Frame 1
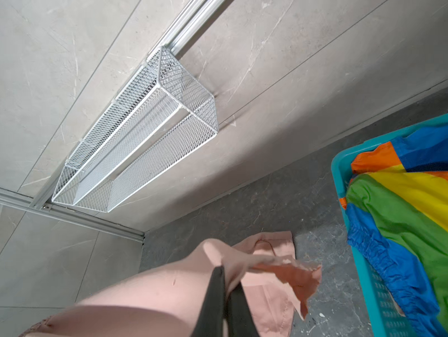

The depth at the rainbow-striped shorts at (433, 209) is 25.2 centimeters.
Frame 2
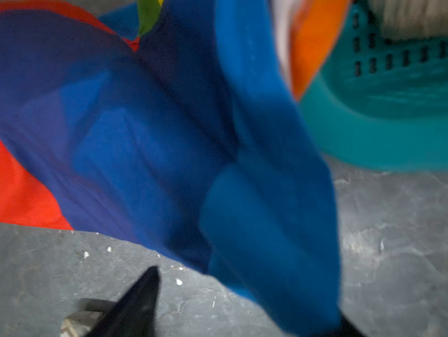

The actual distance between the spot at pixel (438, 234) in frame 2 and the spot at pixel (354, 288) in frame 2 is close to 7.0 centimeters.
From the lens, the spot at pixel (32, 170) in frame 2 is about 12.7 centimeters away.
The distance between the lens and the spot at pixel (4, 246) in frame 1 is 60.6 centimeters.
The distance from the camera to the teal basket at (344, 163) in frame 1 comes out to 36.1 centimeters.
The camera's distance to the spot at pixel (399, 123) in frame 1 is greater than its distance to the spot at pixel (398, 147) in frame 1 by 9.6 centimeters.
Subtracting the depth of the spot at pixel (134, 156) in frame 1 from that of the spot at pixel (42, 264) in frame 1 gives 11.2 centimeters.
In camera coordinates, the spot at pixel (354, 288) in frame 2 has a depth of 15.4 centimeters.
